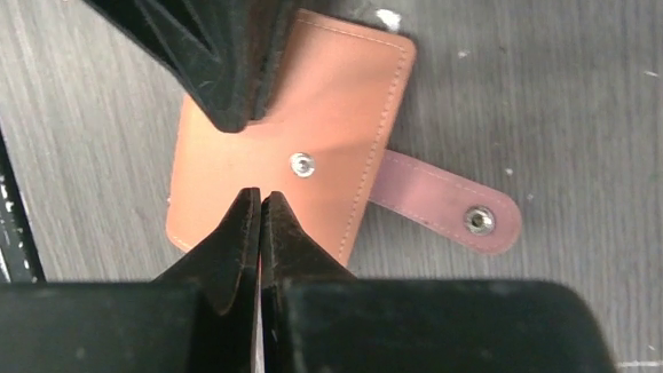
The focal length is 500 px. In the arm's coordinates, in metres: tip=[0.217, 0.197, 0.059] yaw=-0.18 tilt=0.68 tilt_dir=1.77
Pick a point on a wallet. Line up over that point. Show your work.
Wallet: at (309, 152)
Spot straight below the gripper: (285, 170)
Offset right in the image ≈ 0.009 m
Offset up in the image ≈ 0.007 m
Image right, in the arm's axes = (cos(yaw), sin(yaw)) = (cos(-0.18), sin(-0.18)) = (0.984, -0.179)
Image up, in the arm's axes = (-sin(yaw), cos(yaw)) = (0.179, 0.984)
Move = offset right × image right + offset up × image up = 0.009 × (0.984, -0.179) + 0.007 × (0.179, 0.984) = (0.010, 0.005) m
Target = tip + move = (0.217, 0.197) + (0.010, 0.005) = (0.227, 0.202) m
Distance to move = √(0.010² + 0.005²) = 0.011 m
Lined up already (within 0.02 m)? 0.011 < 0.02, so yes
